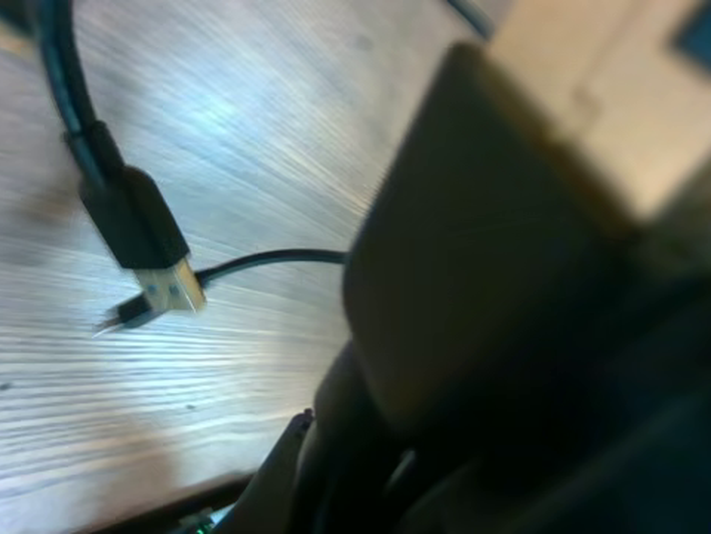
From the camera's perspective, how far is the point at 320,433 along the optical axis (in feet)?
0.23

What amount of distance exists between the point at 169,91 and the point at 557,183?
191mm

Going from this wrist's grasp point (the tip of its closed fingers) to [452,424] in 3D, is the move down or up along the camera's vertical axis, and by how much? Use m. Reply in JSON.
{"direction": "up", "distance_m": 0.016}

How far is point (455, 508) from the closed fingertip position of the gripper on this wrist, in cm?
4.6

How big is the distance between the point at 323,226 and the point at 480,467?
11.55 inches

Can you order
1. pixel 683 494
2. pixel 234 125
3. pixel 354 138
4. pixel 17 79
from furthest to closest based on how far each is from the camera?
pixel 354 138, pixel 234 125, pixel 17 79, pixel 683 494

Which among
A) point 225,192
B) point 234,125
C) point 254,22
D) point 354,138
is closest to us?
point 254,22

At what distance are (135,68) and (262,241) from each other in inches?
5.43

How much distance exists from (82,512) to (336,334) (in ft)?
0.84

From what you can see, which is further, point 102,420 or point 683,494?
point 102,420

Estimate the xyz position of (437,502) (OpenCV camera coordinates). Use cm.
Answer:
(0.9, 2.6, 5.3)

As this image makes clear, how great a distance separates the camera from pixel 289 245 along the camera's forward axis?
32.6 centimetres

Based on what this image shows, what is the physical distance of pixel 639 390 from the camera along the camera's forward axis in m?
0.04

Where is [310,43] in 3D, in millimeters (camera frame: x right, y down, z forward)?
(-22, -107, 230)

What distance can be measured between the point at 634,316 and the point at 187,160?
21.7cm

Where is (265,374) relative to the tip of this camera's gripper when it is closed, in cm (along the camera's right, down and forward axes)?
(-7.9, 6.2, 33.2)

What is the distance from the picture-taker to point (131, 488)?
394 mm

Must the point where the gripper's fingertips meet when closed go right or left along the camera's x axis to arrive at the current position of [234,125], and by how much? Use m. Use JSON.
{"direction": "left", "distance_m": 0.057}

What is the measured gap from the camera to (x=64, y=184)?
0.19 m

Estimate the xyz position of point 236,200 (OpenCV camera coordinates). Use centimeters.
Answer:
(-6.6, -3.6, 26.4)

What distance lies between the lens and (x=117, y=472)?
1.191 feet

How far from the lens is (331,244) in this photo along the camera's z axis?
360 mm

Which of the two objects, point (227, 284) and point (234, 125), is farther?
point (227, 284)

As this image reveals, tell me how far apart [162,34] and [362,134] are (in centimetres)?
14.4

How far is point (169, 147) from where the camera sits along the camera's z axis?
0.704 feet

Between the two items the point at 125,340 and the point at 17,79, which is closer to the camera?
the point at 17,79

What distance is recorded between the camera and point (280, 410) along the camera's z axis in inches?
20.03
